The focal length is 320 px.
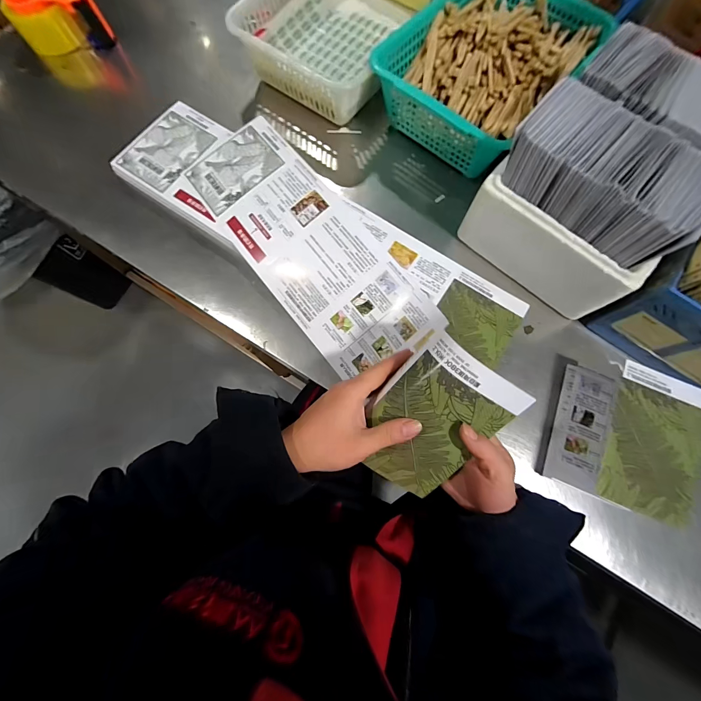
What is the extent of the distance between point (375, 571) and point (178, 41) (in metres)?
1.376

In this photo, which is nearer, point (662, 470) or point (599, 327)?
point (662, 470)

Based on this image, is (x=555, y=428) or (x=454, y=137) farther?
(x=454, y=137)

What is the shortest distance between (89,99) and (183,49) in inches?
12.41

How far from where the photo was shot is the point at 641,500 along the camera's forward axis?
1.167 ft

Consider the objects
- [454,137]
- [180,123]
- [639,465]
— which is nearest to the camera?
[639,465]

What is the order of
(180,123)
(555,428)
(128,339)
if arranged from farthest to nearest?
(128,339)
(180,123)
(555,428)

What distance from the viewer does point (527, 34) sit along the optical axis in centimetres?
54.4

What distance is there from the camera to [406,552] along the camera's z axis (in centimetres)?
42.6

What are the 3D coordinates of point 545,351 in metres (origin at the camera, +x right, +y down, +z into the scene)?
(0.296, 0.001, 0.485)

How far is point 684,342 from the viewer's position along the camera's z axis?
0.399 meters

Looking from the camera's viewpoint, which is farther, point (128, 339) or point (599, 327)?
point (128, 339)

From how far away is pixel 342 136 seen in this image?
0.585m

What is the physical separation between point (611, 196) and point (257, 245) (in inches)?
17.69

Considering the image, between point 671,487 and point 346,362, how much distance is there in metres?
0.406

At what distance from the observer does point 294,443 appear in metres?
0.308

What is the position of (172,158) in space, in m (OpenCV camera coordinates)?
(-0.302, -0.326, 0.538)

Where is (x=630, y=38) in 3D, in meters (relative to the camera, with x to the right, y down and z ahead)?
(0.358, -0.399, 0.408)

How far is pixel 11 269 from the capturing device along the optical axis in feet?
3.024

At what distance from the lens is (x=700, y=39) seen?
40.8 centimetres

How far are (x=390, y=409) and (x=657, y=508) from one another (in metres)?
0.327

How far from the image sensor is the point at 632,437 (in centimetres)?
36.4

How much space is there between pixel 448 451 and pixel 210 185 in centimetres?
53.1
